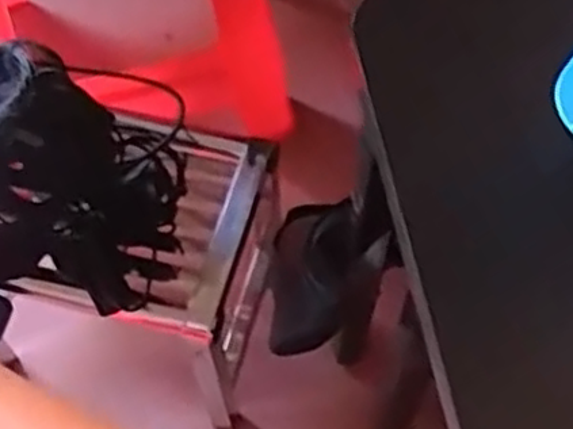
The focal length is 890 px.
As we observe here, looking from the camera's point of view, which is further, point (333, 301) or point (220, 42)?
point (220, 42)

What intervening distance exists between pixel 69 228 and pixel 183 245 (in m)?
0.105

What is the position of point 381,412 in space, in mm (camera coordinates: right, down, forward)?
(110, 230, 1038)

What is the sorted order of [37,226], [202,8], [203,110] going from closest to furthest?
[37,226] → [203,110] → [202,8]

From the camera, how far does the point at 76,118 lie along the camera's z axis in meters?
0.844

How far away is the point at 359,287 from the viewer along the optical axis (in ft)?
2.537

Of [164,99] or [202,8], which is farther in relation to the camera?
[202,8]

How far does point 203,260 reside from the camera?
827 mm

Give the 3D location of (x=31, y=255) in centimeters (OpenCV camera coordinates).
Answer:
(-22.7, 3.6, 79.2)

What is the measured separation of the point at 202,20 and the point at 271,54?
0.321 m

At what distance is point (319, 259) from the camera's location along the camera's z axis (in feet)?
2.759

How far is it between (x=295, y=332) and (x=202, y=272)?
104mm

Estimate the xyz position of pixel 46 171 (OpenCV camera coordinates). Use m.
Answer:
(-0.238, -0.043, 0.880)

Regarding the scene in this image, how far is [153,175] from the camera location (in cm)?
81.8

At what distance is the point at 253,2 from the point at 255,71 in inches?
4.35

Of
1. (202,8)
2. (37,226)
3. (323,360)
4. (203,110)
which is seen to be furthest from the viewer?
(202,8)

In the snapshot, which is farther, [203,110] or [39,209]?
[203,110]

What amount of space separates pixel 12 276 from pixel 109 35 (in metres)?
0.718

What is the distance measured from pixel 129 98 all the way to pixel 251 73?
0.161 meters

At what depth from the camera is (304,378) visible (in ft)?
3.494

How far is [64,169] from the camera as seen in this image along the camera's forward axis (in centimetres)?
88.3

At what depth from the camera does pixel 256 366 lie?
3.532 feet

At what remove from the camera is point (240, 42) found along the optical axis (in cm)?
109.9
